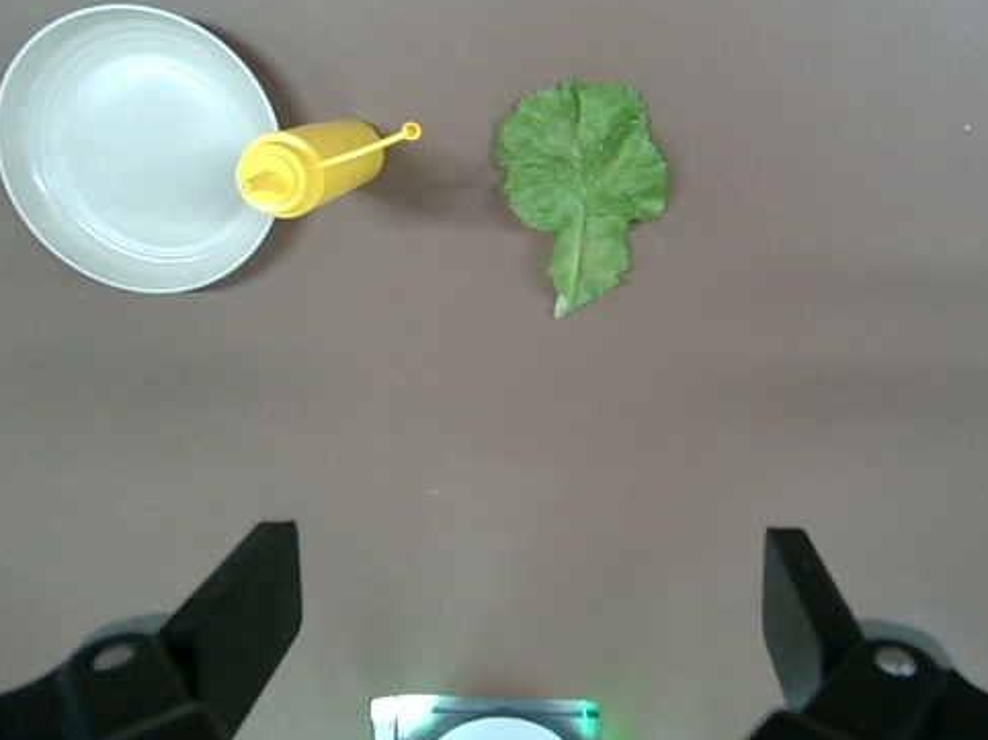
* **left-right and up-down from the gripper axis to the yellow squeeze bottle (inches):** 5.7 left, then 3.0 up
* **the leaf sideways distance from gripper (inches):** 0.3 right
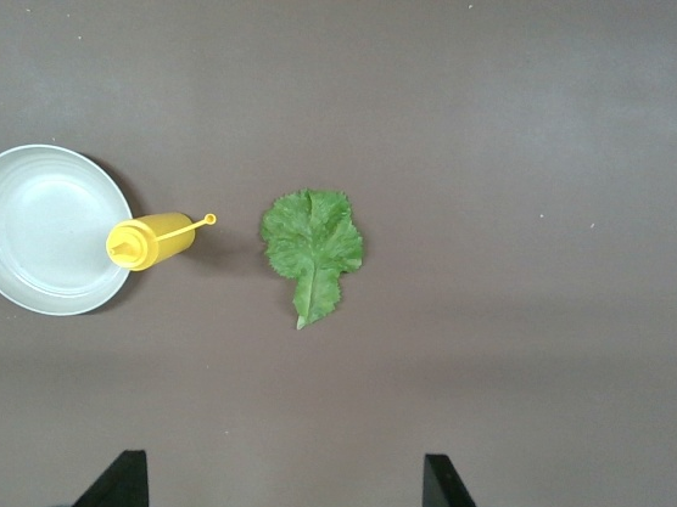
* **left-right and up-down from the gripper axis to the leaf (inches):** 0.1 right, then 3.2 up
